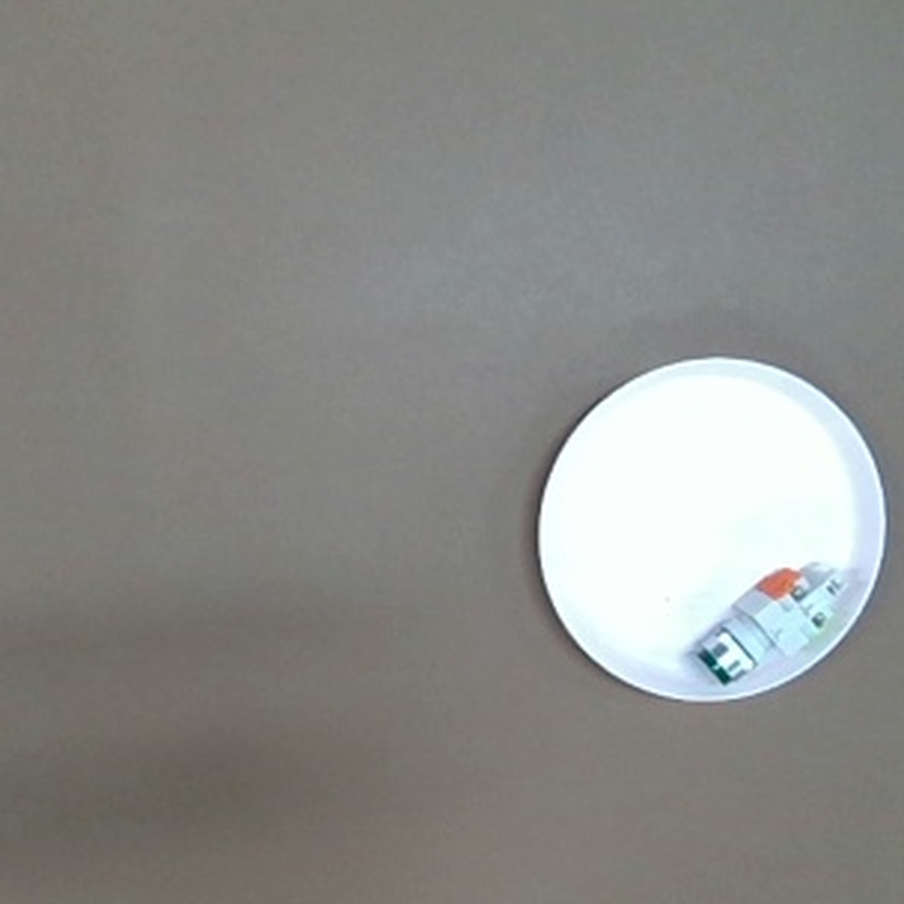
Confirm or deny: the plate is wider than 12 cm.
Yes
